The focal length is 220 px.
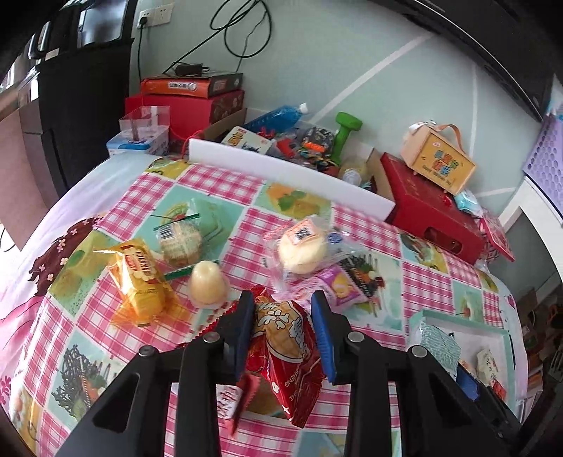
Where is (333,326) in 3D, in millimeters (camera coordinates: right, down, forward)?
(22, 36, 84)

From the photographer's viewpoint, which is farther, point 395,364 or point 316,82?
point 316,82

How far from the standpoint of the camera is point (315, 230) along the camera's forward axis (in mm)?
231

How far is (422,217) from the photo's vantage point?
40.9cm

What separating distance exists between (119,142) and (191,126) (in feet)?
0.625

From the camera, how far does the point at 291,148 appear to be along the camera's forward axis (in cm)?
49.5

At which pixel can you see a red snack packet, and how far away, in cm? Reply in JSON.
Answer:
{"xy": [289, 355], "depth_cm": 9.4}

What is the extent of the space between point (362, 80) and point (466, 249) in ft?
1.771

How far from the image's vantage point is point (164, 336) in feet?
0.565

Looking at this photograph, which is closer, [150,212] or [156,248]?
[156,248]

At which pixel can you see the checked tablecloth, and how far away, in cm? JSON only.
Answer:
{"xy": [218, 197], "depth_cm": 30.2}

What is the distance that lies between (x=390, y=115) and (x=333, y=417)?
0.689 metres

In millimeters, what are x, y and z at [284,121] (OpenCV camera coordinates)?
(11, -323, 518)

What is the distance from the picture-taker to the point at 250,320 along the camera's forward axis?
0.323 feet

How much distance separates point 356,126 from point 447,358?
1.821 ft

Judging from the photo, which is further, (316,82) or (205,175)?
(316,82)

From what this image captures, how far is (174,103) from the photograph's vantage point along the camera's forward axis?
40.8 cm

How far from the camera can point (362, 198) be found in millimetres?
365

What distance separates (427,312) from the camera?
22.9cm
